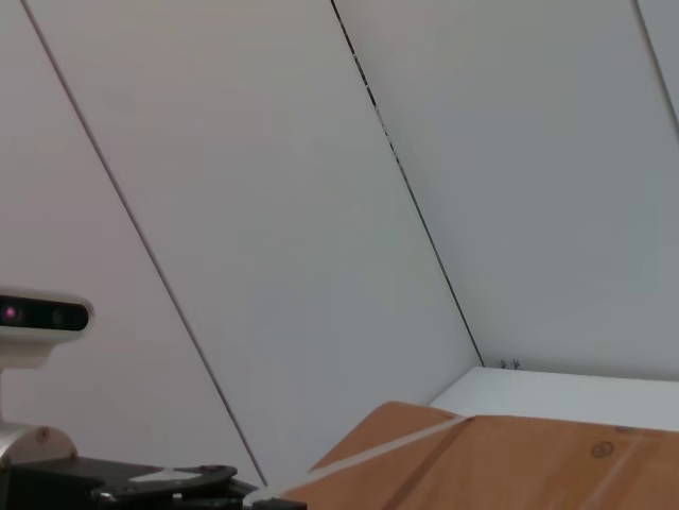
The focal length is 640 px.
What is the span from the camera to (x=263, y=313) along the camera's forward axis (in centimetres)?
86.4

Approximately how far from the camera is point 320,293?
916mm

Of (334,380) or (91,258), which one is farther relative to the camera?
(334,380)

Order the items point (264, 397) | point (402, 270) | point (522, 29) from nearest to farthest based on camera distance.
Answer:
point (522, 29)
point (264, 397)
point (402, 270)

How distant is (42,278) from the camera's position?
705 millimetres

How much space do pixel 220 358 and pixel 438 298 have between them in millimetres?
386

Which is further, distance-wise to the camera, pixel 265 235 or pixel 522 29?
pixel 265 235

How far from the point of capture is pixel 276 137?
34.65 inches

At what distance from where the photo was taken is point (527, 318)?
947mm

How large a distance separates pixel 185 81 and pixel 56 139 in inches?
6.81

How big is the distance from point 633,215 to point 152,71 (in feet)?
1.93

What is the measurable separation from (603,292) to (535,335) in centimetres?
16.1

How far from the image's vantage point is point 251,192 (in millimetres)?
858

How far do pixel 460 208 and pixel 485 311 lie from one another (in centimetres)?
17.9

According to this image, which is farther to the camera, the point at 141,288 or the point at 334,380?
the point at 334,380

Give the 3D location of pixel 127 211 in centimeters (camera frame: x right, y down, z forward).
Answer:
(-25.8, -5.2, 76.1)

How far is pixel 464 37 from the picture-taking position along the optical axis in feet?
2.63

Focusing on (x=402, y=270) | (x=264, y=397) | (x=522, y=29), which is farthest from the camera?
(x=402, y=270)

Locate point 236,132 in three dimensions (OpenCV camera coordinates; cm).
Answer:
(-14.5, -16.3, 84.5)

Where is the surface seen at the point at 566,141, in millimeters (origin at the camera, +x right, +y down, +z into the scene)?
(255, -133, 753)

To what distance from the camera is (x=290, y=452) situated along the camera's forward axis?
2.889 feet

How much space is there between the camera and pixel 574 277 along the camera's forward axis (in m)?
0.84

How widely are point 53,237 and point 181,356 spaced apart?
0.672ft
